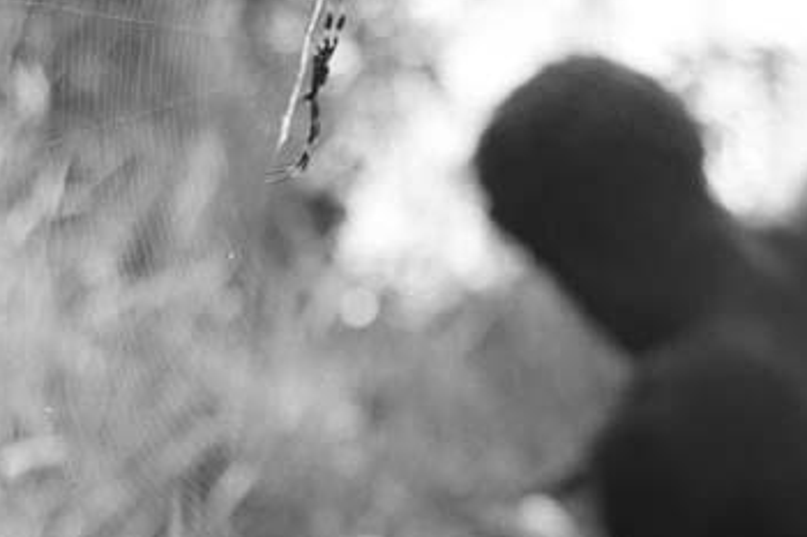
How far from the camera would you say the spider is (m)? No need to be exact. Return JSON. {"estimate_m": 0.93}
